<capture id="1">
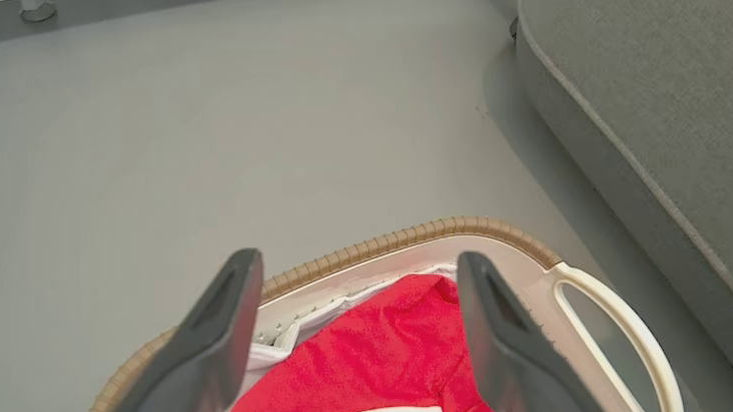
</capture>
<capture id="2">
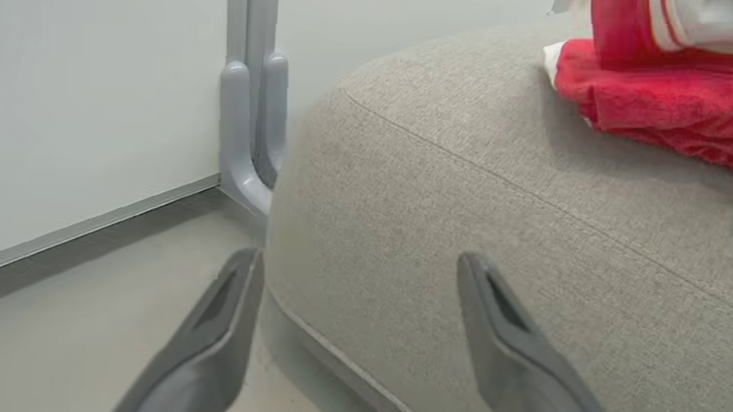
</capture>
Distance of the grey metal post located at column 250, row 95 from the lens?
Depth: 71.1cm.
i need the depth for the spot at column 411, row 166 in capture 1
Close to 56.3cm.
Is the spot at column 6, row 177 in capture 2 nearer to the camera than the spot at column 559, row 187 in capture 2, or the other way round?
Looks like the spot at column 559, row 187 in capture 2.
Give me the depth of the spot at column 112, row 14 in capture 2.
It's about 51.5cm away.
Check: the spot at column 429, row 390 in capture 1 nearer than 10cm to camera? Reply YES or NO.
NO
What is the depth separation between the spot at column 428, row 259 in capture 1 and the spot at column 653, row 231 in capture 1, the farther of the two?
The spot at column 653, row 231 in capture 1 sits 9.3cm further back.
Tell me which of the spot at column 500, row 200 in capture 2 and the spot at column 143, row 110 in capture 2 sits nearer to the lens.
The spot at column 500, row 200 in capture 2 is closer to the camera.
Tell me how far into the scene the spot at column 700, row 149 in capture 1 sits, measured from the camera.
The depth is 37.9cm.
